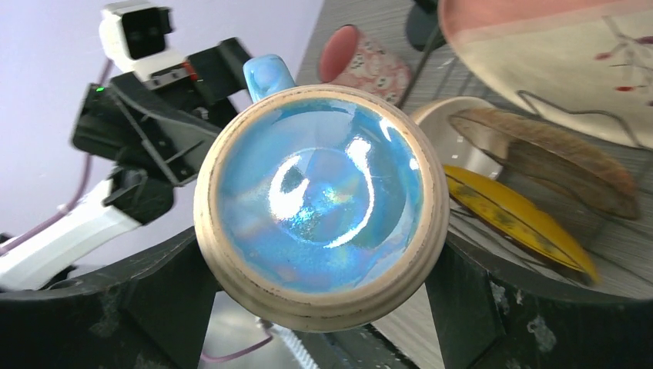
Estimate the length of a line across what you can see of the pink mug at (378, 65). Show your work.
True span ~ 13.8 cm
Edges: (323, 49), (410, 75)
Apparent span = sqrt((410 - 323)**2 + (75 - 49)**2) = 91 px
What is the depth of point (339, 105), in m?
0.11
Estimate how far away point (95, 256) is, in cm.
72.7
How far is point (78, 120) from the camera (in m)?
0.32
